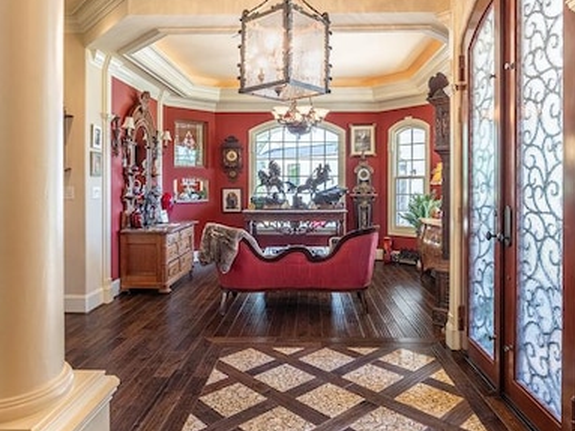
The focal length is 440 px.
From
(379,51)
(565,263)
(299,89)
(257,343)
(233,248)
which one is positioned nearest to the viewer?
(565,263)

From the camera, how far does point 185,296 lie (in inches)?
206

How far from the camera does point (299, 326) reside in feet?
13.6

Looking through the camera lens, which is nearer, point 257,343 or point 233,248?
point 257,343

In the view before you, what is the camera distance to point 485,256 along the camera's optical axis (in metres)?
3.01

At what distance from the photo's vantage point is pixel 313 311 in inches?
181

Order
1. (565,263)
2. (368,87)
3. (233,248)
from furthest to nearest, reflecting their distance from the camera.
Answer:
1. (368,87)
2. (233,248)
3. (565,263)

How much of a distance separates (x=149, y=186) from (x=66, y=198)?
1457 millimetres

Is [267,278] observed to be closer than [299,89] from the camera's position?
No

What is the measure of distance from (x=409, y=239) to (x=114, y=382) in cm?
631

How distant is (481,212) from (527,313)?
832mm

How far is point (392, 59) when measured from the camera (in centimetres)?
616

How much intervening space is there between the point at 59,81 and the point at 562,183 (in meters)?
2.14

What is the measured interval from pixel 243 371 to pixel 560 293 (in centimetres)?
205

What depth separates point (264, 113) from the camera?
776 centimetres

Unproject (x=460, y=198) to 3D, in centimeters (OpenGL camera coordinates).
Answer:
(134, 13, -339)

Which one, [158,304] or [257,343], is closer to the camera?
[257,343]

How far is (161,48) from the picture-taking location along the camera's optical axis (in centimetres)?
568

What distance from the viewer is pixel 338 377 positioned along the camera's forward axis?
120 inches

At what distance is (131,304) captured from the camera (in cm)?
492

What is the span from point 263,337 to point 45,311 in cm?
283

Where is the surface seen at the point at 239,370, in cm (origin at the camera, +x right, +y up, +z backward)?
(-33, -108, -319)

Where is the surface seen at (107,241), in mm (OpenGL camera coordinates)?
(-2012, -275, -5051)
